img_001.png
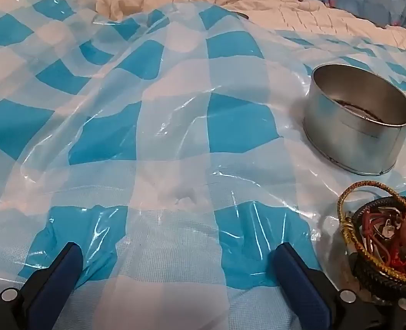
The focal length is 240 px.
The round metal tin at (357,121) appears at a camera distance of 0.134 m.
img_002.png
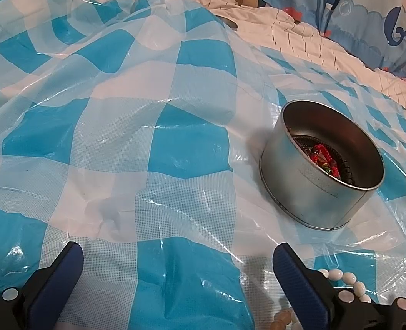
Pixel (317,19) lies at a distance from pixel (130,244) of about 1.128 m.
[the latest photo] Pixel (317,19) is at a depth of 0.813 m.
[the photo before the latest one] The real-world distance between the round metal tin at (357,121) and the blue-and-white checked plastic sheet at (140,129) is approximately 0.154 m.
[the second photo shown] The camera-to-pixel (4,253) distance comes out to 0.073 m.
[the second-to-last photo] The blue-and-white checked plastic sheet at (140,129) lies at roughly 0.168 m from the camera.
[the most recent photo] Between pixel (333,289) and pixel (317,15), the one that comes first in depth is pixel (333,289).
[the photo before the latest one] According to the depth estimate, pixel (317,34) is 0.466 m from the camera.
